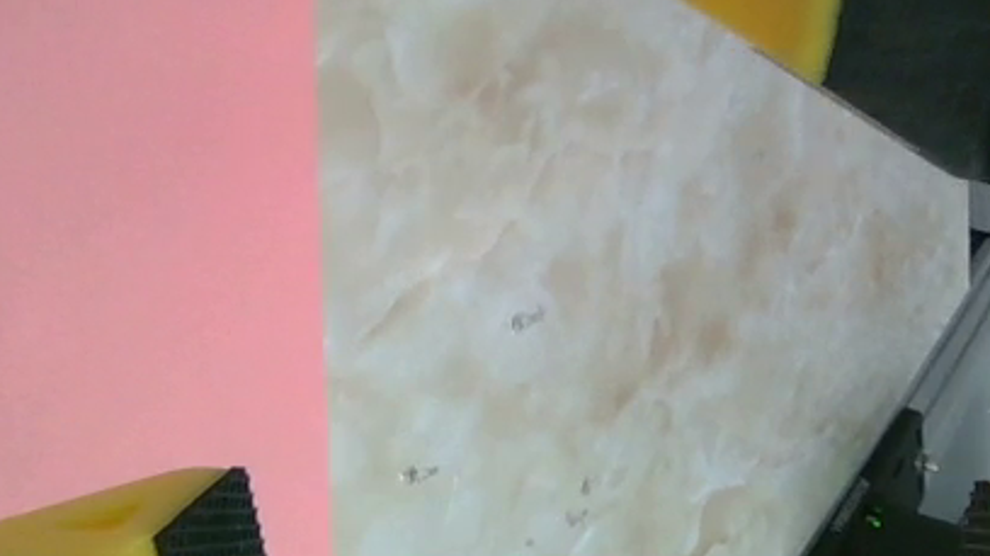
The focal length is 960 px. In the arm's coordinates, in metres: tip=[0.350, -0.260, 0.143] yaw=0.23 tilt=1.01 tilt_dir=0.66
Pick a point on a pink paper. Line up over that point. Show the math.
Pink paper: at (81, 285)
Where the gripper would land: (12, 325)
Gap right in the image ≈ 0.013 m
Gap up in the image ≈ 0.005 m
Image right, in the arm's axes = (cos(yaw), sin(yaw)) = (cos(0.23), sin(0.23)) = (0.974, 0.228)
Image up, in the arm's axes = (-sin(yaw), cos(yaw)) = (-0.228, 0.974)
Move = gap right × image right + gap up × image up = 0.013 × (0.974, 0.228) + 0.005 × (-0.228, 0.974) = (0.012, 0.008) m
Goal = tip + move = (0.350, -0.260) + (0.012, 0.008) = (0.362, -0.252) m
Distance to move = √(0.012² + 0.008²) = 0.014 m
Already lined up (within 0.02 m)? 0.014 < 0.02, so yes
